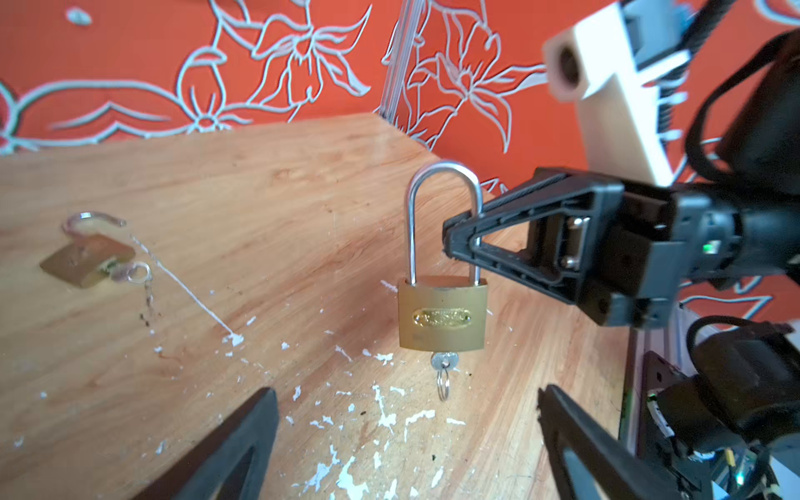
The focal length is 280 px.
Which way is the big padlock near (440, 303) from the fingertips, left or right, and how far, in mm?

23 millimetres to the right or so.

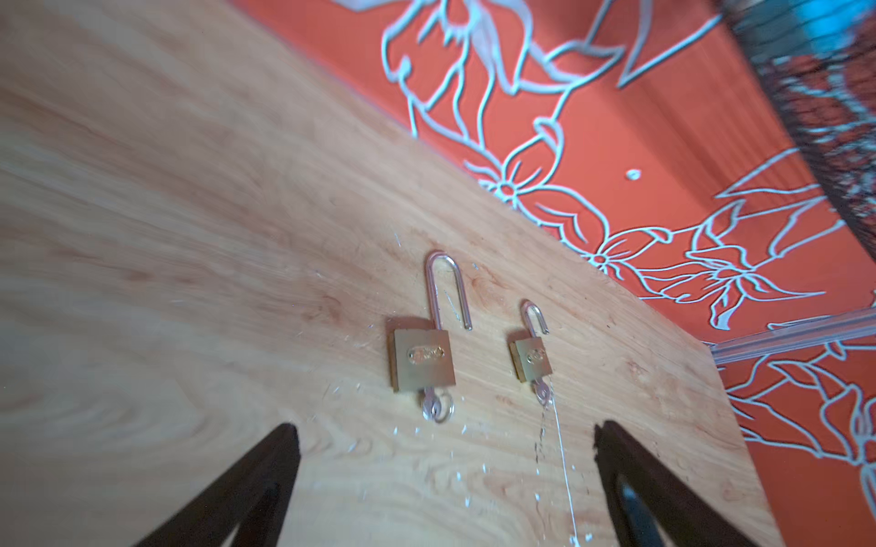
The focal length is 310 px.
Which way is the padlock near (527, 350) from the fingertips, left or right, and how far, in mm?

91 millimetres to the right or so.

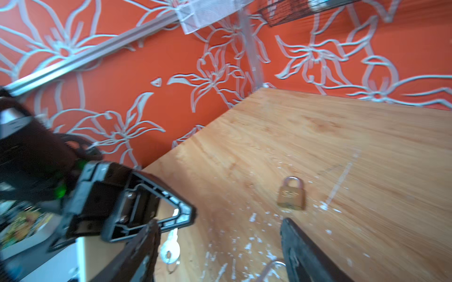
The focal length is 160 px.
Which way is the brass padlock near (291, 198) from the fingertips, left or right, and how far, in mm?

149 millimetres to the right or so.

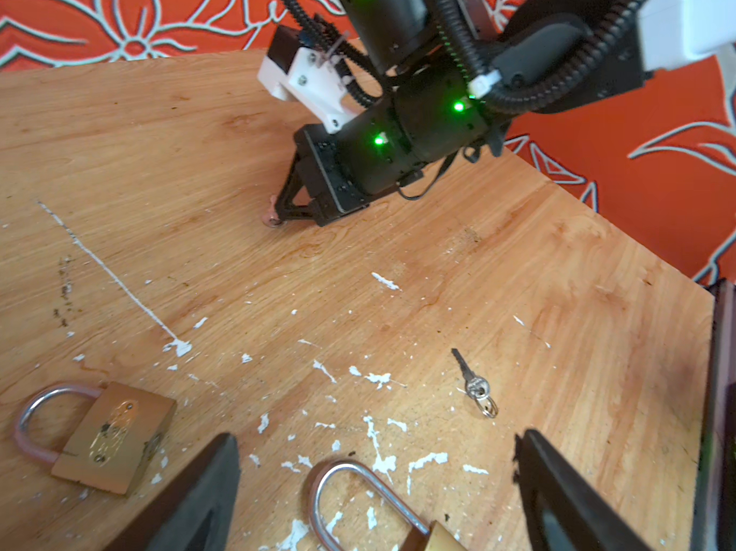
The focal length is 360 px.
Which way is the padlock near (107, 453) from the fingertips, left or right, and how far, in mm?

143 millimetres to the left or so.

